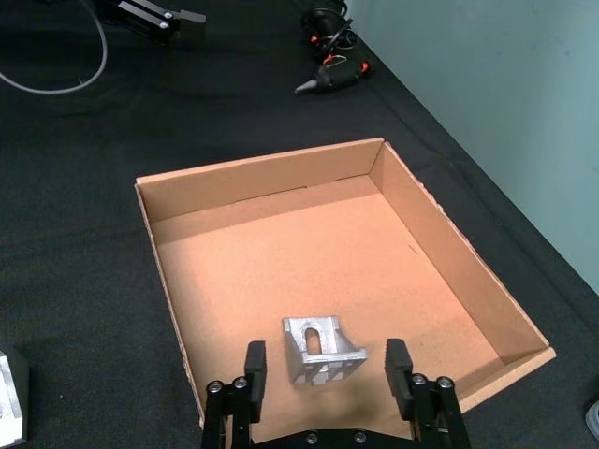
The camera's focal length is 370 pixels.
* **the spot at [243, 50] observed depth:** 0.441 m
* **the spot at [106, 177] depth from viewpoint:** 0.283 m
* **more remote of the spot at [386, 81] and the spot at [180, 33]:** The spot at [386, 81]
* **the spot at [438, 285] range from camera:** 0.286 m
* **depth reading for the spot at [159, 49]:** 0.404 m
